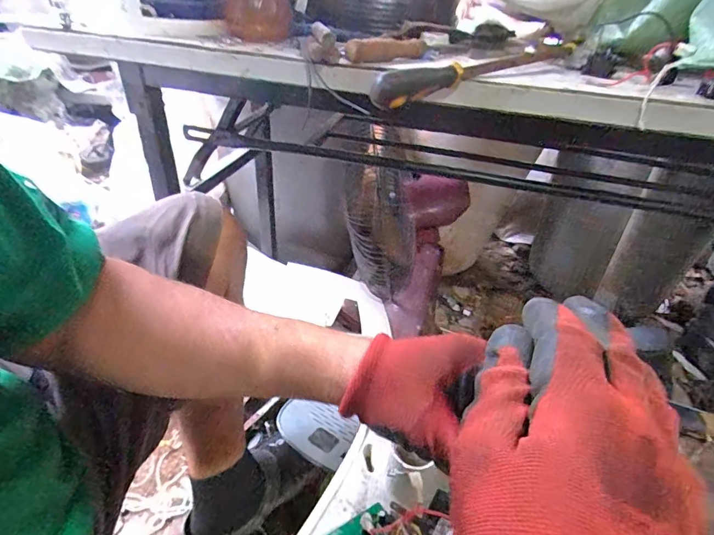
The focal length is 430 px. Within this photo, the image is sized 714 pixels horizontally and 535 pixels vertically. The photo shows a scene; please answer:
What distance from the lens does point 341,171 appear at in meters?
1.033

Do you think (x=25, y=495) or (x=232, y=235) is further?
(x=232, y=235)

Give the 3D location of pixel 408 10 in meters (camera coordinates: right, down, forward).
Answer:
(0.069, -0.347, 0.574)

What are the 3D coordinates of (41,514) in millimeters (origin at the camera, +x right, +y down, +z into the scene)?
(-187, 147, 253)

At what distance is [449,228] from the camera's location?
1206mm

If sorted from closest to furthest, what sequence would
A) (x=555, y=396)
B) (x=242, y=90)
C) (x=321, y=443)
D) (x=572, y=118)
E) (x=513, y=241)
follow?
(x=555, y=396) → (x=572, y=118) → (x=242, y=90) → (x=321, y=443) → (x=513, y=241)

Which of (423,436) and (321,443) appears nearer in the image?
(423,436)

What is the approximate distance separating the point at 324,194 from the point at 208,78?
1.918ft

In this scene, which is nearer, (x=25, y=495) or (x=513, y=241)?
(x=25, y=495)

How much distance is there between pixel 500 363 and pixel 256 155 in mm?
871

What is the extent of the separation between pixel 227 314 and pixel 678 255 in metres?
1.214

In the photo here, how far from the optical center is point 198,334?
313 mm

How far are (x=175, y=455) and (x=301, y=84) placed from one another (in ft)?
2.423

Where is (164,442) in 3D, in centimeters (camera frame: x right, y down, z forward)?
(-38.0, 34.5, 84.1)

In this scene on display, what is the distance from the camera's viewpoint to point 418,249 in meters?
1.021

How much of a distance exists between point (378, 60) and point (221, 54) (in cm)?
18.3

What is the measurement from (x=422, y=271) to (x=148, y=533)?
2.502 ft

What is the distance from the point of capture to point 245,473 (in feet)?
2.082

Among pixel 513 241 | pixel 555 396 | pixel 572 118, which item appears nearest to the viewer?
pixel 555 396

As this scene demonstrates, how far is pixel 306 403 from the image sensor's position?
2.524ft

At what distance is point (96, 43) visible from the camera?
531mm

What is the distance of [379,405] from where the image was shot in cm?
26.8

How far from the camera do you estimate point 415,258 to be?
3.456ft
